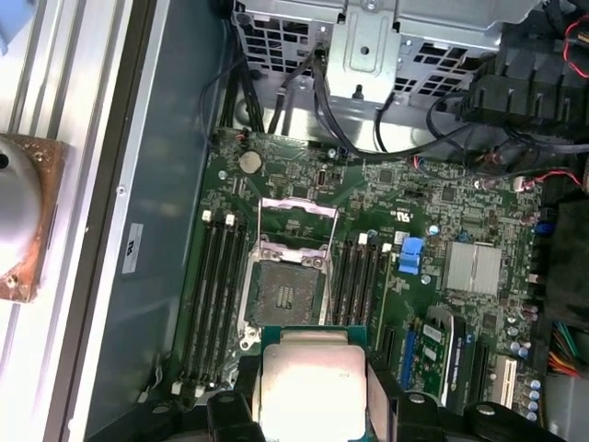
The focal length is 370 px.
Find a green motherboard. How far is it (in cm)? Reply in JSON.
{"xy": [304, 226], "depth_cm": 32.8}
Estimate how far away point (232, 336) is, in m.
0.320
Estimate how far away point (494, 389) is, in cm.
30.9
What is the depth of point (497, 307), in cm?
32.1
